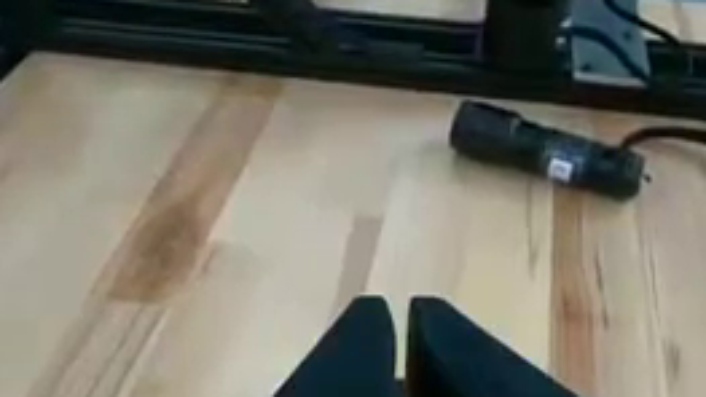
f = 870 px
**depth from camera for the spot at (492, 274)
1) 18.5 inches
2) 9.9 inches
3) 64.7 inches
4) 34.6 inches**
1) 18.5 inches

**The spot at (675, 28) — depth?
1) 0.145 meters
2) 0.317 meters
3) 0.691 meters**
3) 0.691 meters

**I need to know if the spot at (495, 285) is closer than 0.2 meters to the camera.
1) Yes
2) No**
2) No

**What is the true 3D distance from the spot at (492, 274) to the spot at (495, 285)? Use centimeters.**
0.8 centimeters.

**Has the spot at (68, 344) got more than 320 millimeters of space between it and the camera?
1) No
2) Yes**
2) Yes

